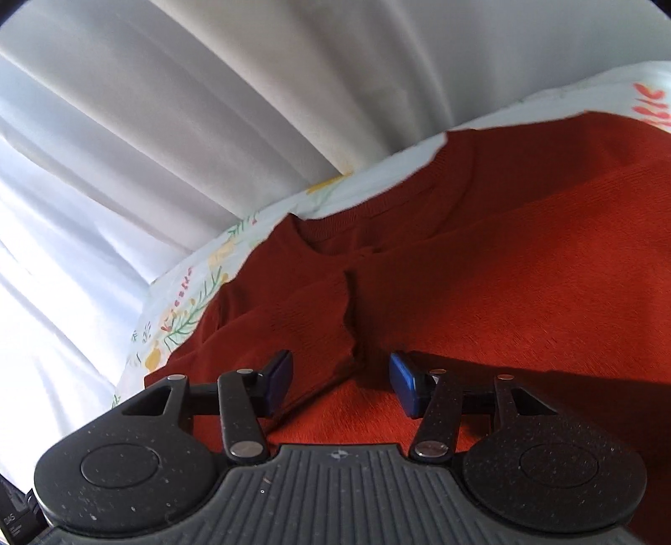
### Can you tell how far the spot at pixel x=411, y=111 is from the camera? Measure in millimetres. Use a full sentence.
The z-distance from the camera to the spot at pixel x=411, y=111 is 312 millimetres.

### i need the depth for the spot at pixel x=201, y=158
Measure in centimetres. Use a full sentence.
The distance from the camera to the spot at pixel x=201, y=158 is 37.9 centimetres.

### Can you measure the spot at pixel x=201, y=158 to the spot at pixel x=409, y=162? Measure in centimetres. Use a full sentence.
In the real scene, the spot at pixel x=201, y=158 and the spot at pixel x=409, y=162 are separated by 27.7 centimetres, point to point.

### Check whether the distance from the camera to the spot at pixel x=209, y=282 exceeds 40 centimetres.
Yes

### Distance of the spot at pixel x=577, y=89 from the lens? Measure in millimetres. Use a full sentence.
The spot at pixel x=577, y=89 lies at roughly 200 millimetres from the camera.

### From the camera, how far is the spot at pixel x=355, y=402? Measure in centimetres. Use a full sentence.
Along the camera's viewing axis, the spot at pixel x=355, y=402 is 15.4 centimetres out.

